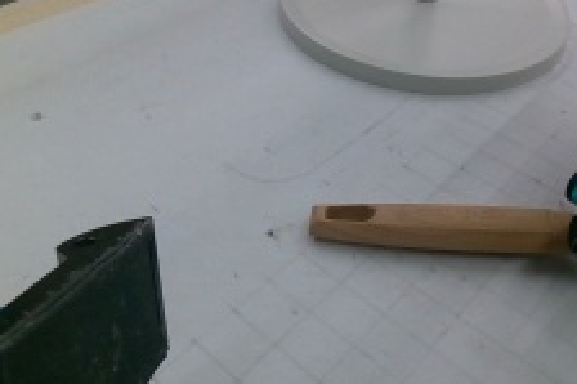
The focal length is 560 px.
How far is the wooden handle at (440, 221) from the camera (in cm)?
25.5
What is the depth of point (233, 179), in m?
0.279
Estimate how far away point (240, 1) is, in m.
0.402
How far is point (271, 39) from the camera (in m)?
0.369
